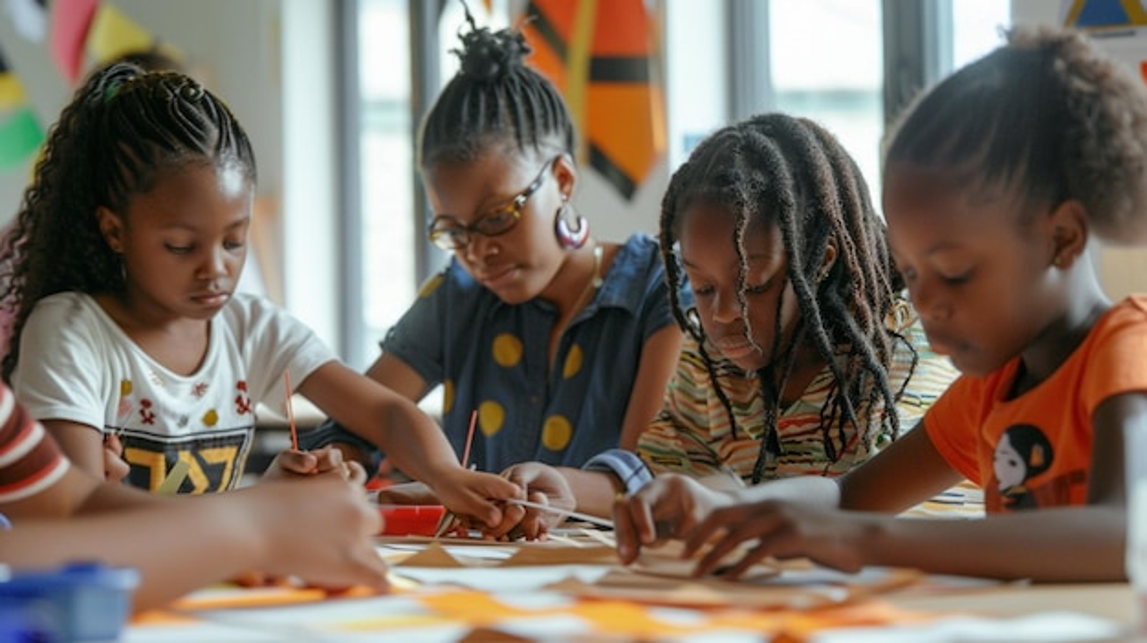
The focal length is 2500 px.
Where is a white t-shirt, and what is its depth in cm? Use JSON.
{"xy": [160, 396], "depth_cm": 289.5}
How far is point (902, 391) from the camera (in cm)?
284.3
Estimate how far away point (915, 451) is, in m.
2.564
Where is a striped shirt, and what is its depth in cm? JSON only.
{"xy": [796, 425], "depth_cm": 284.1}
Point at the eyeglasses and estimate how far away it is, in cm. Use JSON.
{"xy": [484, 222], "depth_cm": 326.4}
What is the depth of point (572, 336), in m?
3.311
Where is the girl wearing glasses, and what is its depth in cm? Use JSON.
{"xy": [523, 283], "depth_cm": 329.1}
